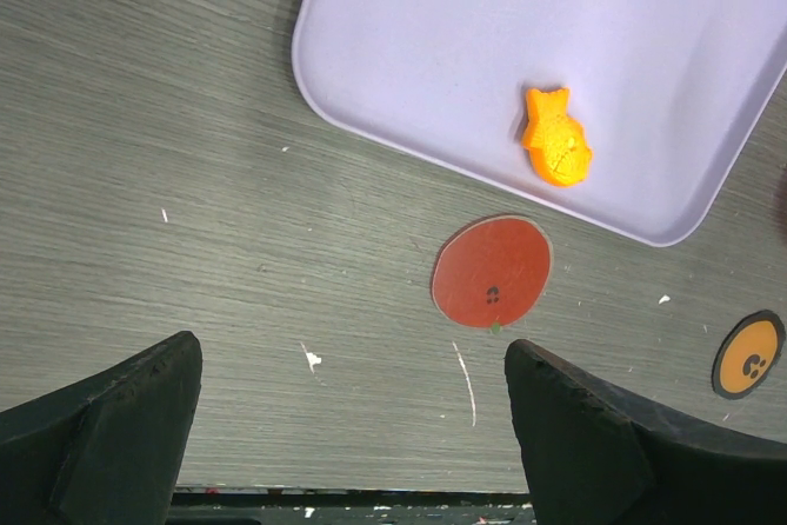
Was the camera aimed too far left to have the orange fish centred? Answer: yes
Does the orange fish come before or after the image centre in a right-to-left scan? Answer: before
